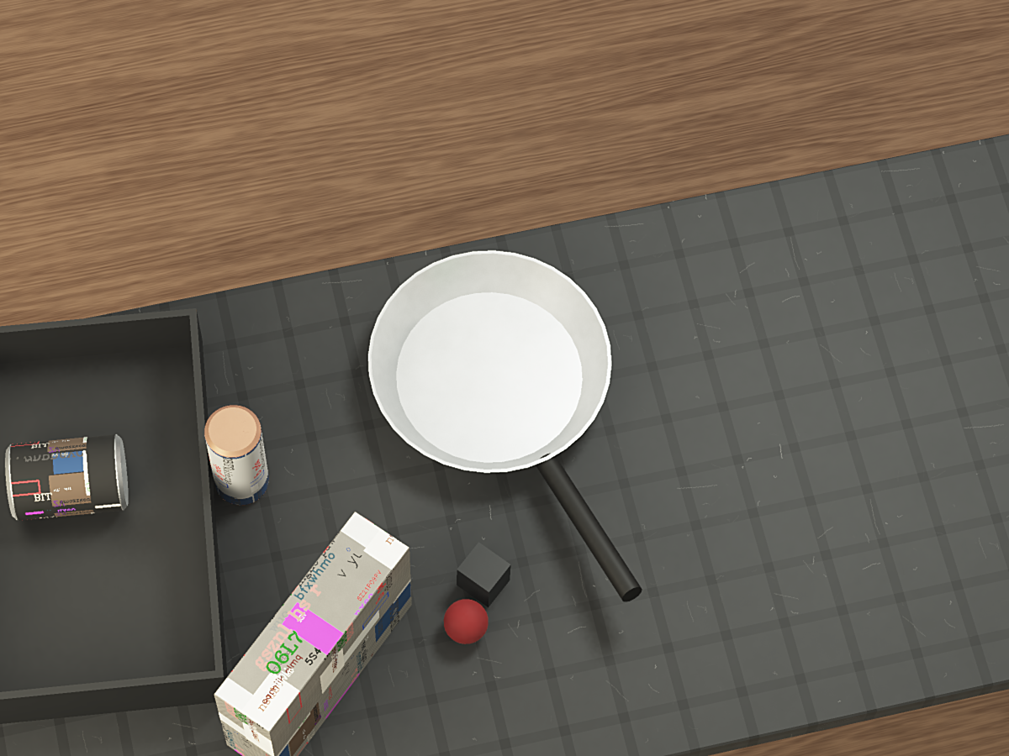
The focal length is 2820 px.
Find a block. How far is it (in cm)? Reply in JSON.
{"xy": [483, 574], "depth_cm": 269.0}
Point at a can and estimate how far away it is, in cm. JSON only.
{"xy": [237, 454], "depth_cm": 264.2}
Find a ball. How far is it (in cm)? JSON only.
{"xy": [466, 622], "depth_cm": 267.4}
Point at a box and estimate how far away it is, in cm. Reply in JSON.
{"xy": [317, 643], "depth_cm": 253.8}
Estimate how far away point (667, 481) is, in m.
2.78
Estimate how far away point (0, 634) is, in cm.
270.1
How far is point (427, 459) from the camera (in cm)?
278.5
